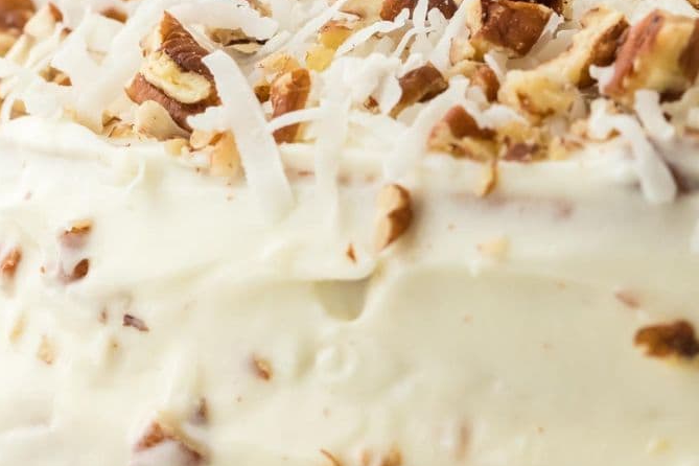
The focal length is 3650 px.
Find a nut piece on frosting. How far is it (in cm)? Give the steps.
Location: (173, 74)
Opposite edges: (165, 14), (181, 131)
Span in the image = sqrt((181 - 165)^2 + (131 - 14)^2) = 118 px
True span: about 1.4 cm
Distance from the camera = focal length * true span / span in the image = 3650 * 1.4 / 118 = 43.3 cm
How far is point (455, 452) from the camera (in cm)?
41.9
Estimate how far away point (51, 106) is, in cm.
44.7
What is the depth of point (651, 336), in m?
0.41
